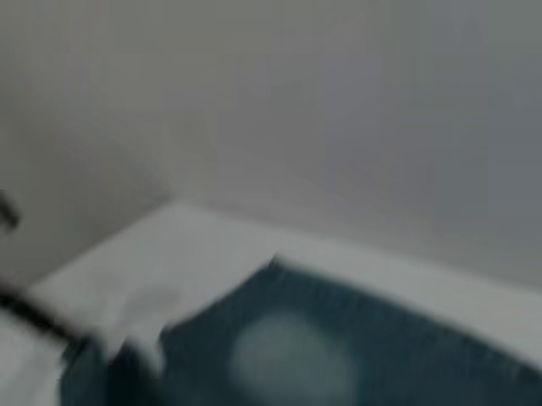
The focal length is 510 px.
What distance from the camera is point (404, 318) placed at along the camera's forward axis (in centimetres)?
50.8

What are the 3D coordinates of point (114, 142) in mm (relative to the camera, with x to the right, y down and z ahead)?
(-283, -108, 899)

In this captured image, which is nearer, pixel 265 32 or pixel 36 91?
pixel 265 32

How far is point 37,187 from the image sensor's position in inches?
51.87

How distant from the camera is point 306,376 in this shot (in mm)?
485

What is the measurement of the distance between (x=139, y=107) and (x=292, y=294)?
1.200 feet

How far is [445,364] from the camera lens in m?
0.443

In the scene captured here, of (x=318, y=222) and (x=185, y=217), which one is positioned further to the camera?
(x=185, y=217)

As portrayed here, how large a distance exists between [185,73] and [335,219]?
0.253 metres

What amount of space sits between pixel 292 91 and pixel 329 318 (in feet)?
0.792

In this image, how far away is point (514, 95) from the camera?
355mm

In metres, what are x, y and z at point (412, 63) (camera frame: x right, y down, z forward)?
(0.104, -0.109, 0.396)

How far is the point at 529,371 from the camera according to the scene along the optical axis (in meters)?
0.405

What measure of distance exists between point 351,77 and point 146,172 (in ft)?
1.755

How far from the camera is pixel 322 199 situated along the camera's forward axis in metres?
0.586

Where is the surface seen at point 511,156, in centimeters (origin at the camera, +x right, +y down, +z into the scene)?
(17.4, -3.6, 38.4)

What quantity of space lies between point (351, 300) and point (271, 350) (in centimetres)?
10.3

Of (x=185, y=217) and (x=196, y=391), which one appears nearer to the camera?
(x=196, y=391)

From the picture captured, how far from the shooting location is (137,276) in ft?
2.694

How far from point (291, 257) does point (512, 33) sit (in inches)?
16.79

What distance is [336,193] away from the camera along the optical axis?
56.0cm
